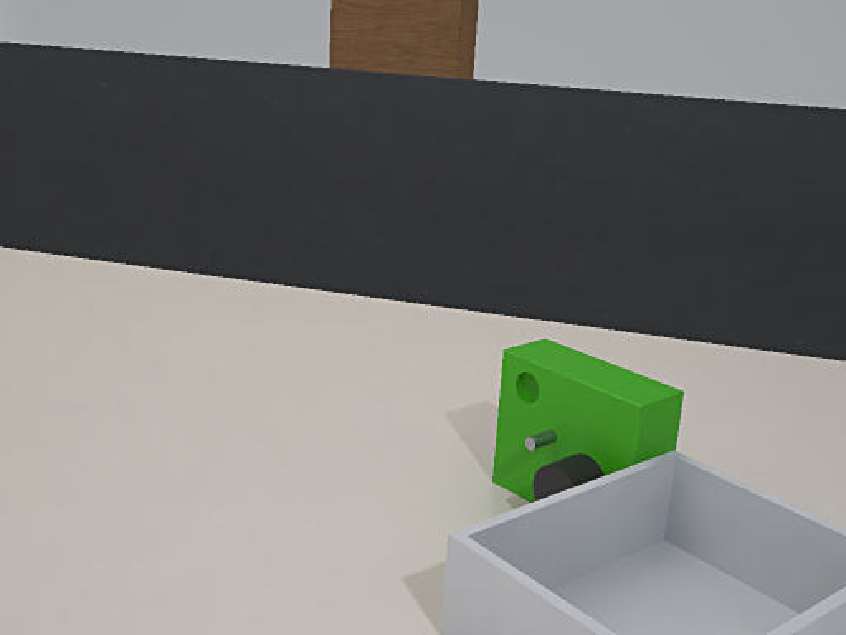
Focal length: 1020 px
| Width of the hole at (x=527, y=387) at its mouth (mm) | 13 |
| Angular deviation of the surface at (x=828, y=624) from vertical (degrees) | 1 |
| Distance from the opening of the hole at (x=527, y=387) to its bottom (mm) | 4 |
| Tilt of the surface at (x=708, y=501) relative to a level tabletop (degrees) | 90 |
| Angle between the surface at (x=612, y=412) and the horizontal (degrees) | 90 |
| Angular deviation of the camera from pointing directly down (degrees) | 72 |
